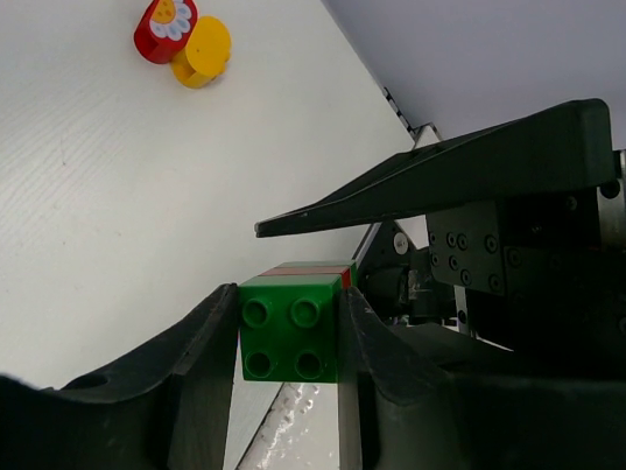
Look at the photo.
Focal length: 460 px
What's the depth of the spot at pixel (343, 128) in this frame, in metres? Maybe 0.574 metres.
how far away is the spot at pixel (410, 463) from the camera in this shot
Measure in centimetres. The spot at pixel (410, 463) sits about 5.3 centimetres away.
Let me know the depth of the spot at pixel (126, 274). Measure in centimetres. Maybe 37.1 centimetres.
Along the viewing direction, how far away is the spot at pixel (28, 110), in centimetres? About 33.9 centimetres from the camera.
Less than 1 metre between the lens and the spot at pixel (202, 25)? Yes
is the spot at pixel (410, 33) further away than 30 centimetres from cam Yes
